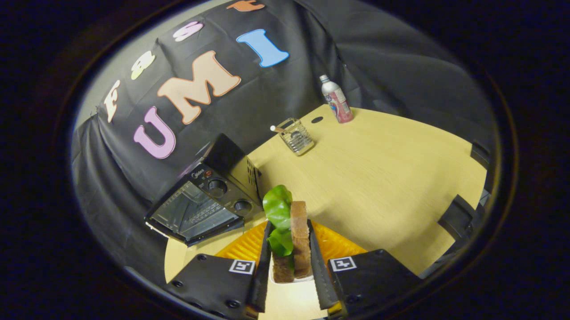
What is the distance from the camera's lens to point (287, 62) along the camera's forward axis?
55.1cm

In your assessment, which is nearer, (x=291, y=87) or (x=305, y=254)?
(x=305, y=254)

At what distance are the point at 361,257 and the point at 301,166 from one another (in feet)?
1.133

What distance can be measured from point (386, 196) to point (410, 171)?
7.9 centimetres

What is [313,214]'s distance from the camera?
259mm

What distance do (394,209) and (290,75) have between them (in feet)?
2.453

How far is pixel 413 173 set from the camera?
0.643 ft

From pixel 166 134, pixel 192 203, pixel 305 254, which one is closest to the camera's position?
pixel 305 254

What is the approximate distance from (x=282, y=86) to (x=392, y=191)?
0.690m

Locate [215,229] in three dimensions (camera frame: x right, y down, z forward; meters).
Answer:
(-0.183, 0.183, 0.302)

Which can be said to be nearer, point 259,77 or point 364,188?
point 364,188

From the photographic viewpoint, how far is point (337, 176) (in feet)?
0.995

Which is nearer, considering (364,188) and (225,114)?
(364,188)

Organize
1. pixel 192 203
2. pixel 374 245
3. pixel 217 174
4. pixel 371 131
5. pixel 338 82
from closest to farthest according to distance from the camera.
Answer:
pixel 374 245, pixel 217 174, pixel 371 131, pixel 192 203, pixel 338 82

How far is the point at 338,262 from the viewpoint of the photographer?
0.061 meters

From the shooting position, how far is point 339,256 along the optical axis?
74mm

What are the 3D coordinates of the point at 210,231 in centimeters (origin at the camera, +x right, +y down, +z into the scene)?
(-20.3, 19.7, 30.4)

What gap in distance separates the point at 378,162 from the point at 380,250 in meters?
0.252

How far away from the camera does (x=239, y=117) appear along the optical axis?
0.656m

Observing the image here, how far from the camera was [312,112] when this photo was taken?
28.26 inches

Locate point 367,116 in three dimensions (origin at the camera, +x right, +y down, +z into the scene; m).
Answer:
(0.268, -0.192, 0.418)

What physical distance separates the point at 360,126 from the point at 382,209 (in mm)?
306

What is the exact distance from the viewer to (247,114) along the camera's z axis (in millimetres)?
660
